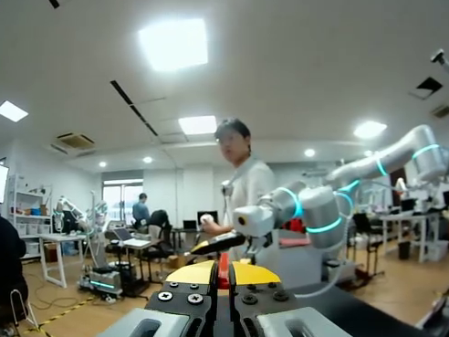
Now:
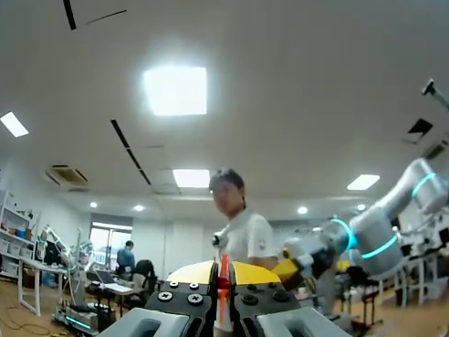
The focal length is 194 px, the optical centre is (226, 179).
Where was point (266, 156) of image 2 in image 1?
[272, 100]
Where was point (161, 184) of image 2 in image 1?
[168, 133]
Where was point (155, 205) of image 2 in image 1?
[164, 154]
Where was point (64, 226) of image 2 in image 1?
[77, 191]
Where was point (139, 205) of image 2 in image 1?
[147, 157]
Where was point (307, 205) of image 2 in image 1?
[313, 148]
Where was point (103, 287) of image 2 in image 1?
[122, 244]
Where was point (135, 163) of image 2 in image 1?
[140, 118]
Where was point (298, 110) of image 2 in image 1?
[303, 55]
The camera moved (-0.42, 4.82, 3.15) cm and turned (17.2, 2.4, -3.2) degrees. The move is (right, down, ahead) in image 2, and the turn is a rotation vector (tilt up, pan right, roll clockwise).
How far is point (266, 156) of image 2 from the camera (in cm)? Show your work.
Same point in image 1: (272, 100)
Lens distortion: too large to triangulate
Estimated depth ≈ 284.5 cm
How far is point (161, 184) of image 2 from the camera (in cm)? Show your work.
Same point in image 1: (168, 133)
Lens distortion: small
With the camera's turn undone = (168, 133) rotated by (-17.2, -2.4, 3.2) degrees = (162, 189)
Disparity in y = 189 - 184 = 5 px, too small to triangulate
Estimated depth ≈ 352.3 cm
